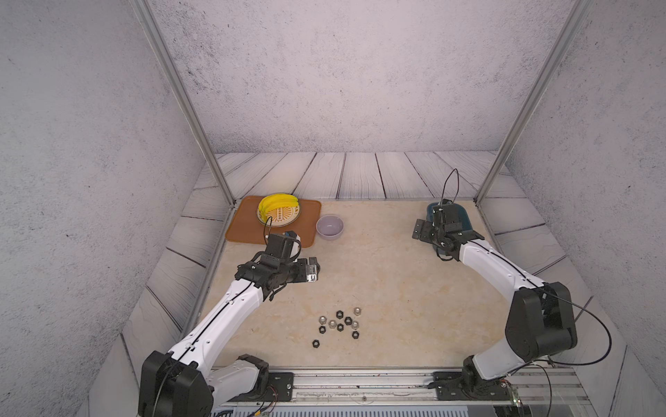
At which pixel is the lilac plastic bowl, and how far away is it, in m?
(329, 227), 1.090 m
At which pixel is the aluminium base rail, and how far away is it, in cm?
(407, 384), 75.7 cm
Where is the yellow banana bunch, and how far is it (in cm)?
(267, 203), 115.1 cm
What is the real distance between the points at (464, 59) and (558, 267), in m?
0.717
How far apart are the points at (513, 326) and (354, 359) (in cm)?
48.4
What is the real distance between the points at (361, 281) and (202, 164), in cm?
77.5
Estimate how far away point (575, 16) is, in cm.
72.0
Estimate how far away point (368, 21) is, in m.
0.752
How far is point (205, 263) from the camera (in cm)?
105.5
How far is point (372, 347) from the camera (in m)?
0.822
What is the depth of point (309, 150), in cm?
106.8
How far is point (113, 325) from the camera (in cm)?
62.7
